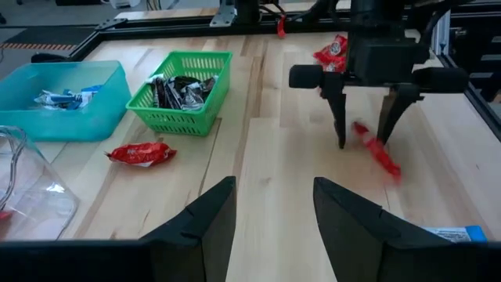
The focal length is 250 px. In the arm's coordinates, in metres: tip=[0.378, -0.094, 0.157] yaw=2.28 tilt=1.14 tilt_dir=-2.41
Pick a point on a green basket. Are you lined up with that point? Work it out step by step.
Green basket: pixel (200, 65)
Spot straight below the gripper: below the picture
Error right in the picture ≈ -0.104 m
Error up in the picture ≈ 0.336 m
Picture right, in the arm's axes = (cos(yaw), sin(yaw)) = (cos(2.28), sin(2.28)) = (-0.651, 0.759)
Picture up, in the arm's axes = (-sin(yaw), cos(yaw)) = (-0.759, -0.651)
Move = error right × picture right + error up × picture up = -0.104 × (-0.651, 0.759) + 0.336 × (-0.759, -0.651) = (-0.187, -0.298) m
Target = tip + move = (0.378, -0.094) + (-0.187, -0.298) = (0.191, -0.392) m
Length of the move = √((-0.187)² + (-0.298)²) = 0.352 m
Lined up (within 0.02 m)? 0.352 ≥ 0.02, so no
